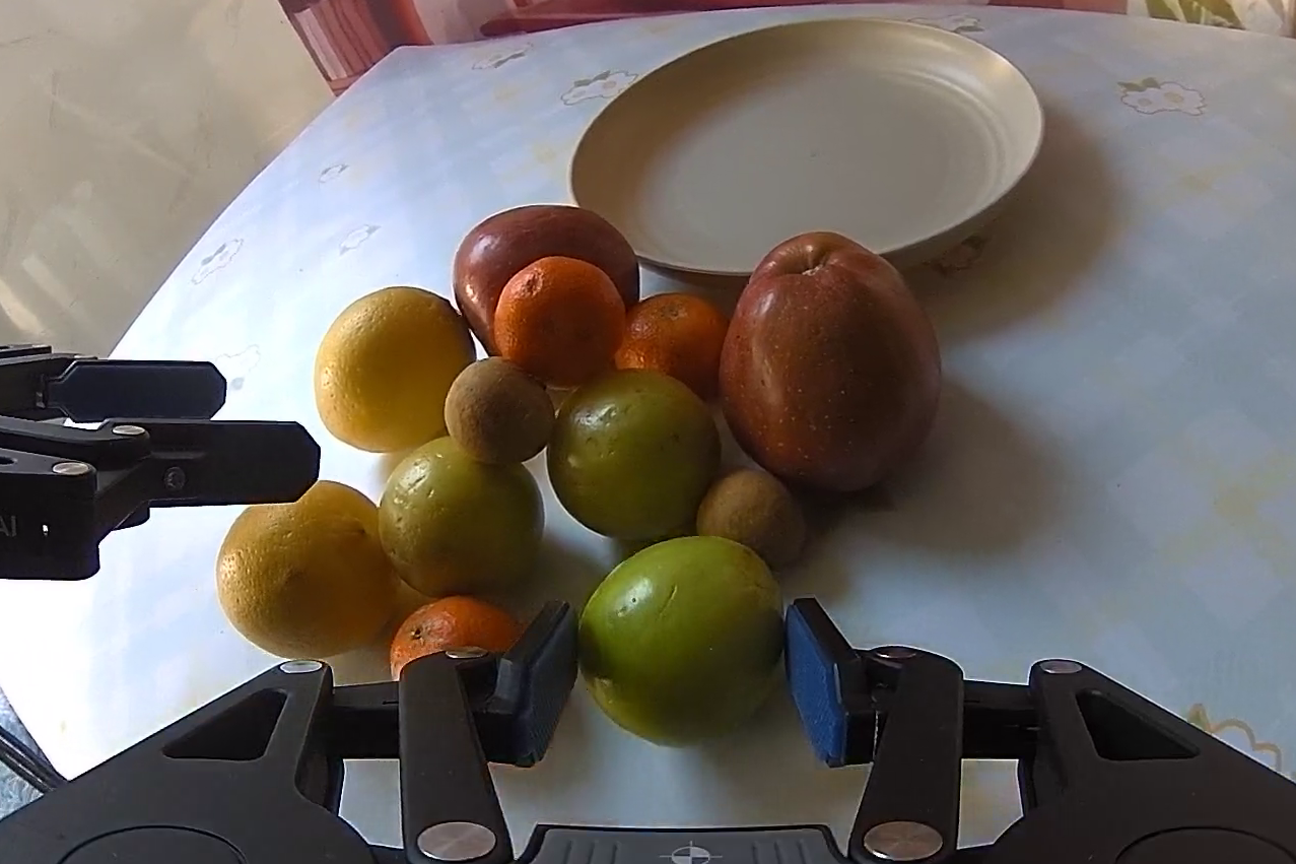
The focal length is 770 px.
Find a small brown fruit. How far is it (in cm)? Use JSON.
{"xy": [747, 509], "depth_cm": 19.5}
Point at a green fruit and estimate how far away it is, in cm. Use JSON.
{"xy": [634, 453], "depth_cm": 19.9}
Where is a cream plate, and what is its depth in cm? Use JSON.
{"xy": [877, 132], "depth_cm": 31.0}
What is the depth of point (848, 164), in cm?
30.1
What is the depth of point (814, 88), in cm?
34.1
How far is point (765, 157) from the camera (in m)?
0.319
